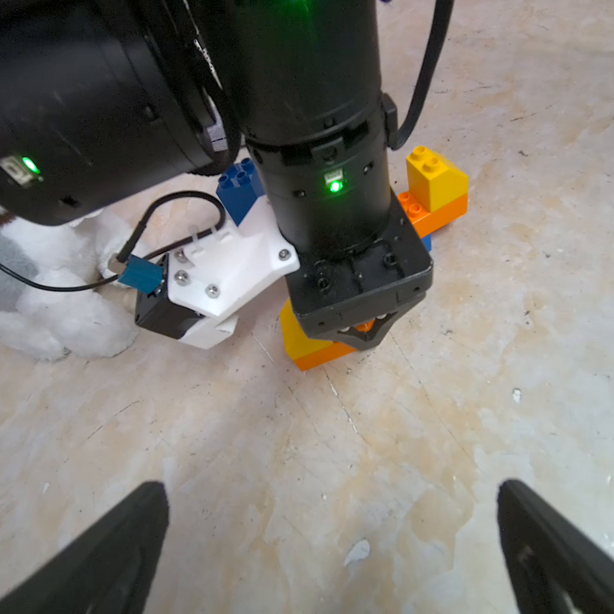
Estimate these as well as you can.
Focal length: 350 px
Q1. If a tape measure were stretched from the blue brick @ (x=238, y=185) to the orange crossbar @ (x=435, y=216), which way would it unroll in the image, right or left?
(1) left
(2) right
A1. (2) right

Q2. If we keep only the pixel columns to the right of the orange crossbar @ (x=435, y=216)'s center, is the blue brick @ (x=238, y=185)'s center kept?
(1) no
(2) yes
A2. (1) no

